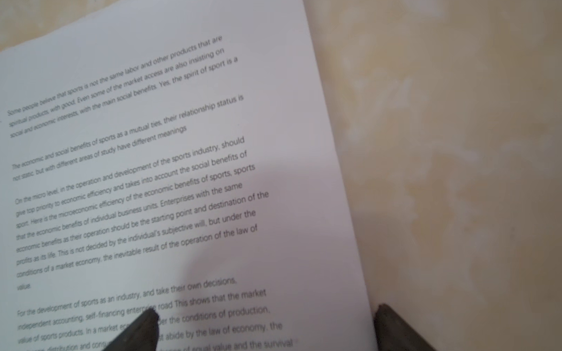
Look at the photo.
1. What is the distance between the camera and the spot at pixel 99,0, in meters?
0.142m
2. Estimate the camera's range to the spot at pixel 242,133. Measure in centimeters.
11.6cm
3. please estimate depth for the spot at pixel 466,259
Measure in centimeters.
9.8cm
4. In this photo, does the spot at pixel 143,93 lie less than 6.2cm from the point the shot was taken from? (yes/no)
No
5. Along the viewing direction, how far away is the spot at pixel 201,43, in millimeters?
127mm
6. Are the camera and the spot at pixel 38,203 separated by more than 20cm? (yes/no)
No
